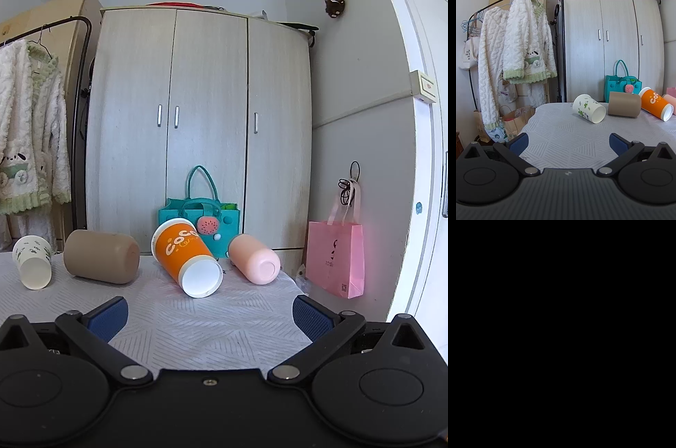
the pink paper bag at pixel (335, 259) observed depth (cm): 89.1
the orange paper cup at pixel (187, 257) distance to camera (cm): 33.5
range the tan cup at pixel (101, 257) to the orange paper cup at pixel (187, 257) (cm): 12.2
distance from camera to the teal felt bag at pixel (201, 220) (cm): 89.3
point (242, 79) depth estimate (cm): 104.6
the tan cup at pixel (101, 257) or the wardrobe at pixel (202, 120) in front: tan cup
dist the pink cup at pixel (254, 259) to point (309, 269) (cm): 77.0
